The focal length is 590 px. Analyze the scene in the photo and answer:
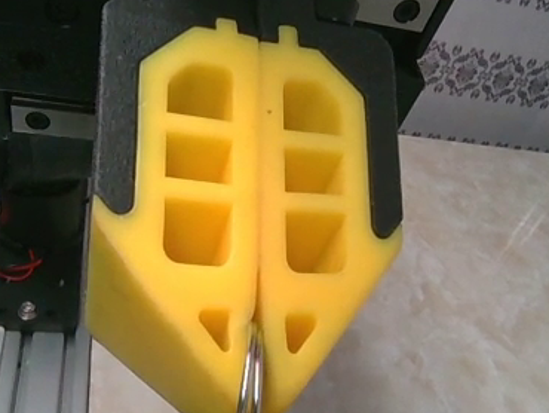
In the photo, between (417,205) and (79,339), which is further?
(417,205)

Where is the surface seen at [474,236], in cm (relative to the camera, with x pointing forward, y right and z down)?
(64.9, 21.6, 3.4)

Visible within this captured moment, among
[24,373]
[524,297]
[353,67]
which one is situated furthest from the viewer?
[524,297]

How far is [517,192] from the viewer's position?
0.756 meters

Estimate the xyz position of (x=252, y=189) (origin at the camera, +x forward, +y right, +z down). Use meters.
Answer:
(0.092, -0.003, -0.003)

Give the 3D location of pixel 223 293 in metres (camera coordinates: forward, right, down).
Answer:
(0.086, -0.008, 0.013)

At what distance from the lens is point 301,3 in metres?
0.111

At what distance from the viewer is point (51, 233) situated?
438mm

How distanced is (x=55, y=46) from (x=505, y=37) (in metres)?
0.805

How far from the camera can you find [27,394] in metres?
0.367

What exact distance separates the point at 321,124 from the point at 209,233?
30 mm

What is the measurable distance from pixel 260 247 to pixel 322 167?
20mm

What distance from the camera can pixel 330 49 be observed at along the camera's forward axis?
0.353 feet

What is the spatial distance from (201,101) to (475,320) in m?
0.499

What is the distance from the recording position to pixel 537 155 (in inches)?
33.67

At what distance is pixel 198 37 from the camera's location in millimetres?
100

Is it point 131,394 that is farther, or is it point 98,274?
point 131,394

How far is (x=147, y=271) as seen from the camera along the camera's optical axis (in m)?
0.083

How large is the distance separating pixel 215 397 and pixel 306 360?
15mm

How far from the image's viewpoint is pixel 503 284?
597 mm

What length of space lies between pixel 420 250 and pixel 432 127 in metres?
0.334

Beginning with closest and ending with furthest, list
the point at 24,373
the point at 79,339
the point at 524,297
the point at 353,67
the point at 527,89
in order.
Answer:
the point at 353,67, the point at 24,373, the point at 79,339, the point at 524,297, the point at 527,89

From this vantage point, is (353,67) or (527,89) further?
(527,89)
